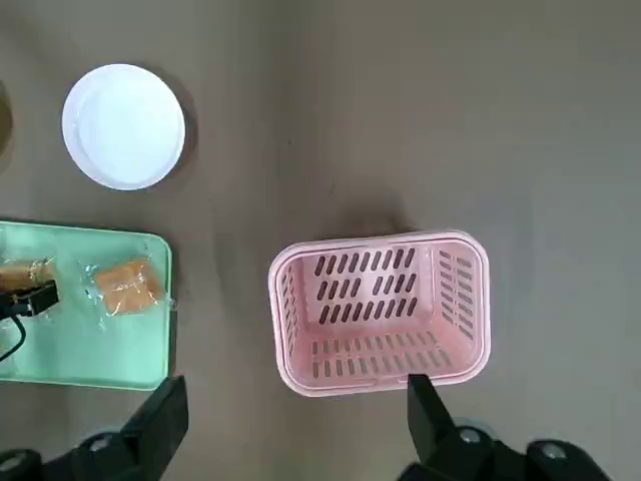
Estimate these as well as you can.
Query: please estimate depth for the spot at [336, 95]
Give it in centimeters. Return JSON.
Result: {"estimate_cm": 59.4}
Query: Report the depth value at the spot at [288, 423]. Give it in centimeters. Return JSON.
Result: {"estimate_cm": 66.8}
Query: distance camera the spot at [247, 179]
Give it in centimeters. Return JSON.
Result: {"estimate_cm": 61.1}
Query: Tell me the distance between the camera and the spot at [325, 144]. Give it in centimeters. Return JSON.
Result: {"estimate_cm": 60.5}
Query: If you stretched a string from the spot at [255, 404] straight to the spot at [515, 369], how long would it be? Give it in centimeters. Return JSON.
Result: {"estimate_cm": 44.9}
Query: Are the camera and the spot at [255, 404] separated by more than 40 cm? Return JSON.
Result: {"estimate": true}
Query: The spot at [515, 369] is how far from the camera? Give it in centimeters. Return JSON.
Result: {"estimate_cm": 66.0}
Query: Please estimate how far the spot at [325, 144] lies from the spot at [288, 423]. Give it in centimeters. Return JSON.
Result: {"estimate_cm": 47.4}
